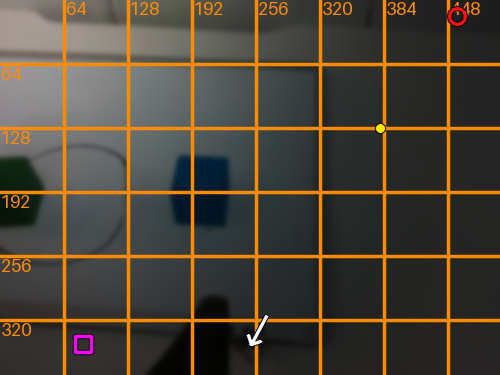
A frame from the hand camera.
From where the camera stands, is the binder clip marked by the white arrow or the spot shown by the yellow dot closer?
From the camera's viewpoint, the closer of the binder clip marked by the white arrow and the spot shown by the yellow dot is the binder clip marked by the white arrow.
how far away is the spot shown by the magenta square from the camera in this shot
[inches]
The spot shown by the magenta square has a depth from the camera of 15.7 inches.
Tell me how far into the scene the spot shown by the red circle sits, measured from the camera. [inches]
Relative to the camera, the spot shown by the red circle sits at a depth of 27.9 inches.
